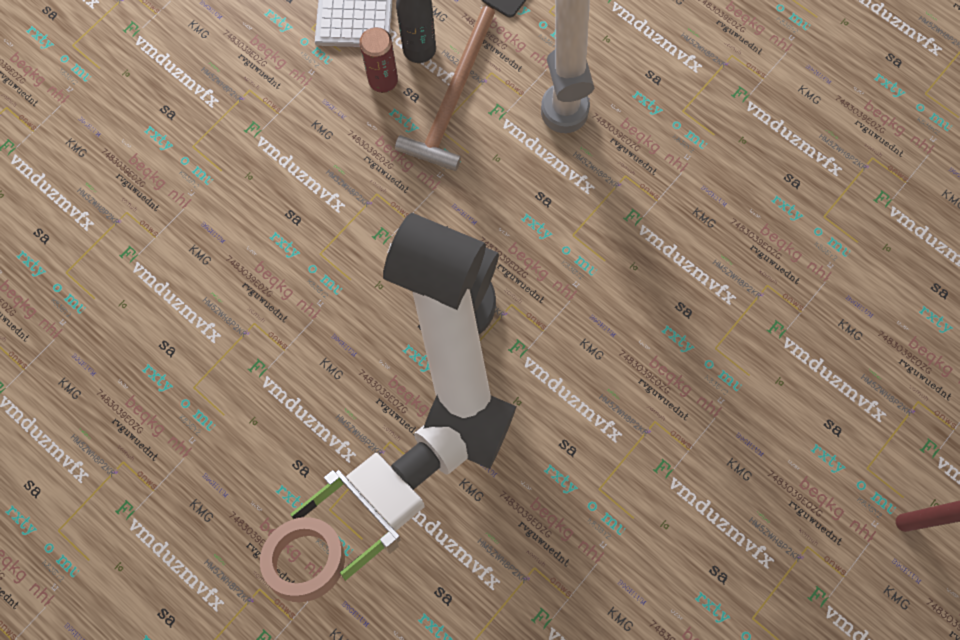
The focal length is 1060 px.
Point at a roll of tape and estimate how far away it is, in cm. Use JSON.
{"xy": [287, 536], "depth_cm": 141.3}
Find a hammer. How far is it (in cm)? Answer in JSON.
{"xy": [449, 102], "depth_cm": 180.7}
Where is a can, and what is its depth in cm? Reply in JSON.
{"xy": [379, 59], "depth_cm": 172.6}
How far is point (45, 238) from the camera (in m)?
1.774
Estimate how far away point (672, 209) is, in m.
1.780
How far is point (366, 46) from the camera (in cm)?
171.5
